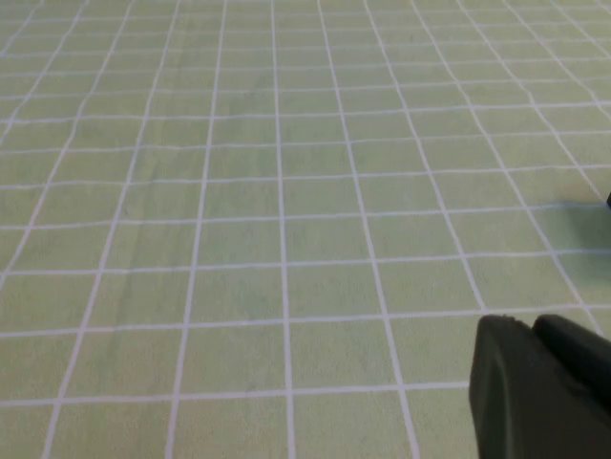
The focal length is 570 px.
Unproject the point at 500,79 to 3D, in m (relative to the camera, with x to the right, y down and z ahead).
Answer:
(0.160, -0.127, 0.468)

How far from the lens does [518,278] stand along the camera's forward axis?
0.991 ft

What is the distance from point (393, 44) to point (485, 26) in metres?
0.100

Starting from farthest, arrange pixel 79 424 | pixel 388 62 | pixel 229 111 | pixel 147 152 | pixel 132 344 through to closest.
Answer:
pixel 388 62
pixel 229 111
pixel 147 152
pixel 132 344
pixel 79 424

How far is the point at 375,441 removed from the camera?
9.23 inches

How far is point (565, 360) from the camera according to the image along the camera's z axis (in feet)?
0.301

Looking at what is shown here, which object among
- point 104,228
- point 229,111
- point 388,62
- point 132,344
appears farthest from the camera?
point 388,62

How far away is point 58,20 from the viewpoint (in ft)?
1.810

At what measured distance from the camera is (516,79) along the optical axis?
18.44 inches

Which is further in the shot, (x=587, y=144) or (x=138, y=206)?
(x=587, y=144)

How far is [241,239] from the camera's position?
32.5cm

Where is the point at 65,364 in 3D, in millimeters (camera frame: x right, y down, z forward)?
(-107, 58, 263)

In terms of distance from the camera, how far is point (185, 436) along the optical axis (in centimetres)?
23.6

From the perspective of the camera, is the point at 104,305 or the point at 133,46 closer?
the point at 104,305

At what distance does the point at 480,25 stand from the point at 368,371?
41.5 centimetres

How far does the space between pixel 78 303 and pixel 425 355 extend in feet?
0.562

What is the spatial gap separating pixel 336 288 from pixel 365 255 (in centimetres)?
3.0

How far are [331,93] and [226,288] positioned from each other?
216mm

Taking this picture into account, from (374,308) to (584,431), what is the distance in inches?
8.69

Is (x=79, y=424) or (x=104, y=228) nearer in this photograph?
(x=79, y=424)

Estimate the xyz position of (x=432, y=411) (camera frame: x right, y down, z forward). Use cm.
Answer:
(5.5, 7.3, 24.4)

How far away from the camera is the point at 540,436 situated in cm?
6.5

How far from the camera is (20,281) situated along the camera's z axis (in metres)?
0.301
